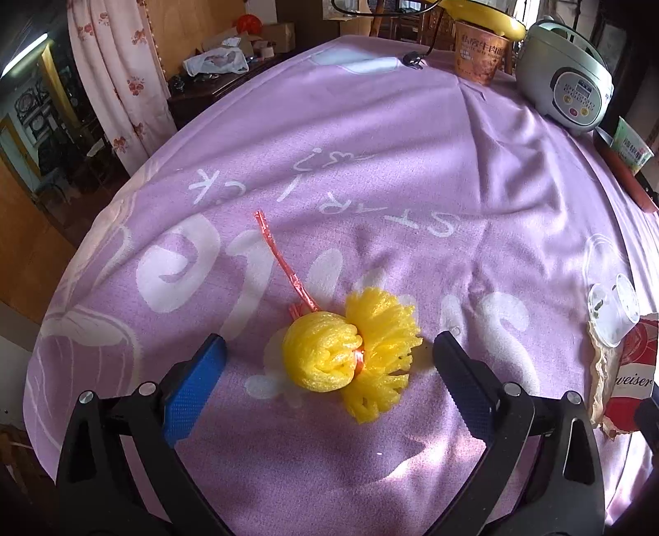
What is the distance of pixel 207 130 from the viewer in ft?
0.654

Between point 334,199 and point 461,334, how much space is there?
107 millimetres

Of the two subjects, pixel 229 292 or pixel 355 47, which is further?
pixel 355 47

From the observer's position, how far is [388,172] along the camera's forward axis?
0.545 ft

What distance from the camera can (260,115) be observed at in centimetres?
20.9

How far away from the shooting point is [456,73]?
33.1 centimetres

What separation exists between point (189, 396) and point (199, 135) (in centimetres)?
22.1

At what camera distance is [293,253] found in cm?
13.6

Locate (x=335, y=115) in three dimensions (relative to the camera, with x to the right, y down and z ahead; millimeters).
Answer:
(5, -138, 207)

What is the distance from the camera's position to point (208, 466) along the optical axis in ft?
0.264

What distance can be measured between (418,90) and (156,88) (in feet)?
5.393

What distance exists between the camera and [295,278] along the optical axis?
0.122 m

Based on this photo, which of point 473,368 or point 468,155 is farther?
point 468,155

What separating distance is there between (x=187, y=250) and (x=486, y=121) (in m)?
0.335

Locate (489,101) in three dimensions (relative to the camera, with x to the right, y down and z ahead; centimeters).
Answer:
(24.4, -25.0, 27.2)

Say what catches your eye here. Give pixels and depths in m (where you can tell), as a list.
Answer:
- purple tablecloth (411,165): 0.171 m
- yellow foam net (350,358)

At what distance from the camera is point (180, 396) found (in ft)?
0.215

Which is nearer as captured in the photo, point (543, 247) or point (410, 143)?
point (543, 247)
